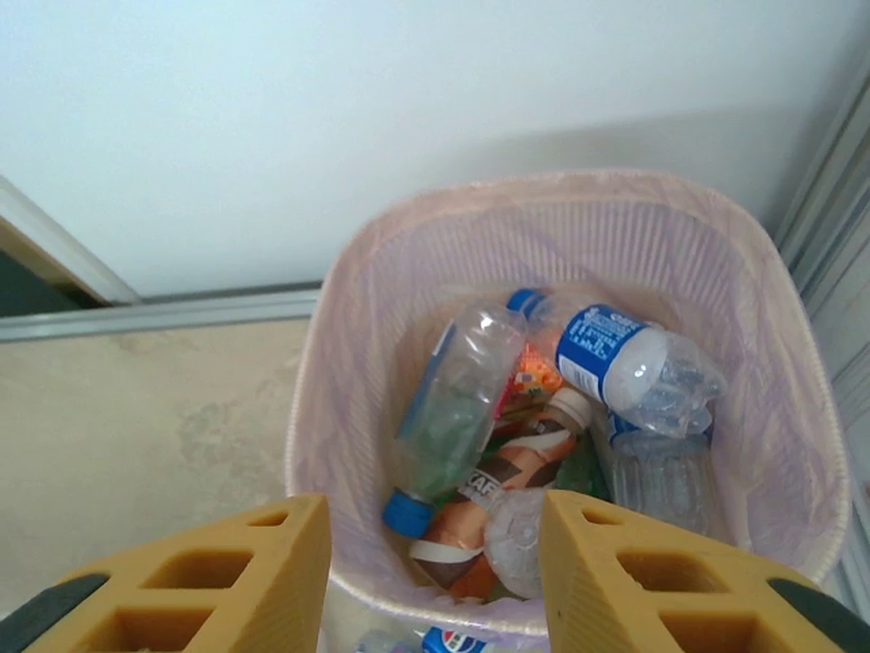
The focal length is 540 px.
**Question:** If the image were cropped to keep only x >= width / 2, would the blue-printed bottle at (654, 377) be cut out?
(a) yes
(b) no
**Answer:** (b) no

**Question:** Judged from the camera's view, is the sentence 'the blue-printed bottle at (654, 377) is not on the gripper's right' true or false?
(a) true
(b) false
**Answer:** (b) false

